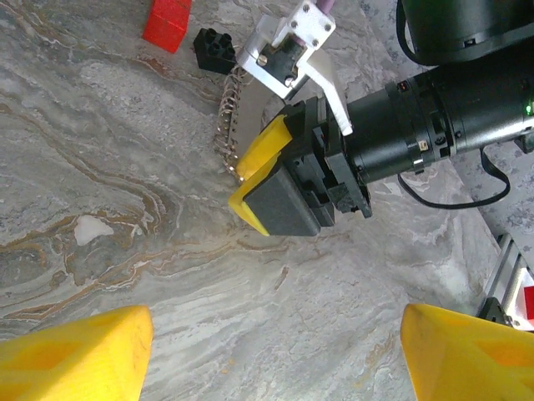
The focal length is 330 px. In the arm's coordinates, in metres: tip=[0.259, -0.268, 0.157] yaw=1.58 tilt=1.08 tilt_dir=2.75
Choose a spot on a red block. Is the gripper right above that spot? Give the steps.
Red block: pixel (167, 18)
Going straight down, the gripper lands at: (138, 353)
Error right in the picture ≈ -0.036 m, ignoring height (the point only appears right of the landing spot because of the viewpoint)
Error up in the picture ≈ 0.244 m
Picture right, in the arm's axes = (cos(yaw), sin(yaw)) = (cos(1.58), sin(1.58)) = (-0.009, 1.000)
Picture up, in the arm's axes = (-sin(yaw), cos(yaw)) = (-1.000, -0.009)
Move = error right × picture right + error up × picture up = -0.036 × (-0.009, 1.000) + 0.244 × (-1.000, -0.009) = (-0.244, -0.038) m
New position = tip + move = (0.259, -0.268) + (-0.244, -0.038) = (0.015, -0.306) m
Length of the move = √((-0.244)² + (-0.038)²) = 0.247 m
Lined up (within 0.02 m)? 0.247 ≥ 0.02, so no
